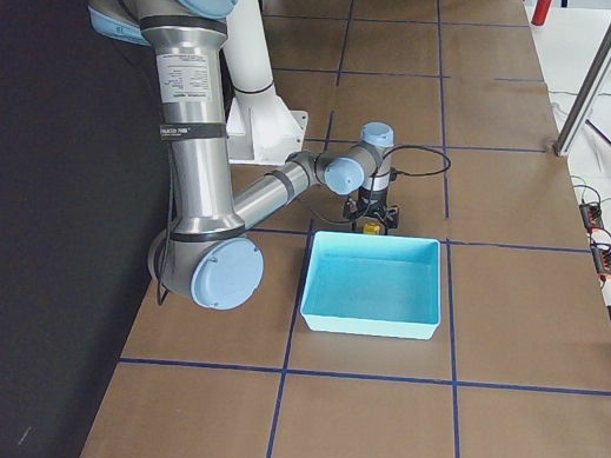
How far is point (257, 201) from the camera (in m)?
0.885
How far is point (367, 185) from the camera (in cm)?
105.9
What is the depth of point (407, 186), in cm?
135.6
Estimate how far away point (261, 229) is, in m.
1.264
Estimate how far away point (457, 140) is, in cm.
148.0
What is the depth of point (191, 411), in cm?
97.1
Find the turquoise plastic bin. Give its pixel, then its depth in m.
(378, 285), 1.149 m
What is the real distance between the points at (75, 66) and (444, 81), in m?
1.221
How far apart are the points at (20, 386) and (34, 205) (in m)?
0.357
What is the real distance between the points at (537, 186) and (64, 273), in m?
1.289
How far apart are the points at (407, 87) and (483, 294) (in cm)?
90.6
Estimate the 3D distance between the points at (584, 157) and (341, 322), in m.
1.142
